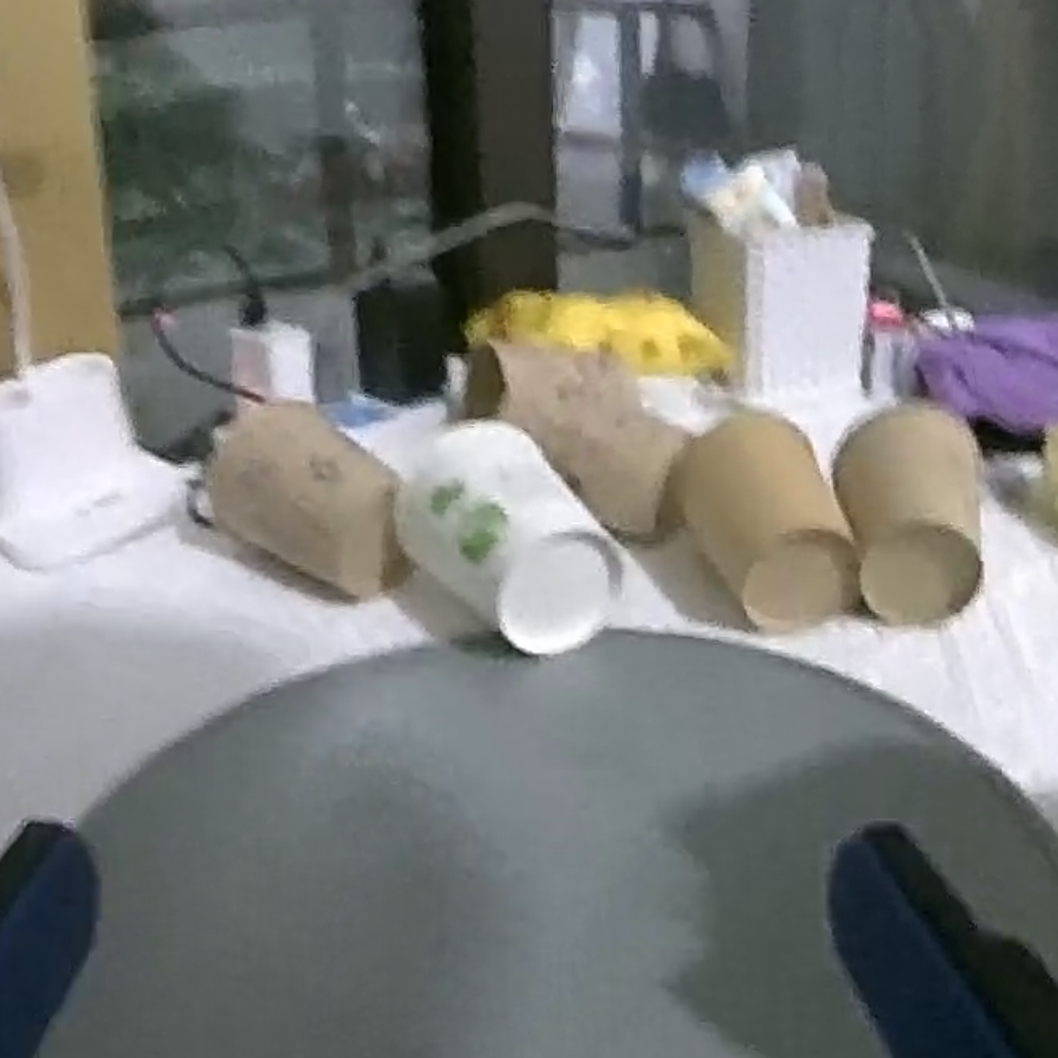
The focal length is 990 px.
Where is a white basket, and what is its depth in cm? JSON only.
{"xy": [787, 298], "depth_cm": 57.1}
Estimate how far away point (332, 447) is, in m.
0.420
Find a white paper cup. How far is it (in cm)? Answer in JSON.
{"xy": [492, 523], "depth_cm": 36.0}
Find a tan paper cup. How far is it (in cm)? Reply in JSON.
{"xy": [904, 471], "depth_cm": 37.3}
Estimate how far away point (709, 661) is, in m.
0.364
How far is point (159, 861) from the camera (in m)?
0.280
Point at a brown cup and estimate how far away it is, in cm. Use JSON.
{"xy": [751, 486], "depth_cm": 38.1}
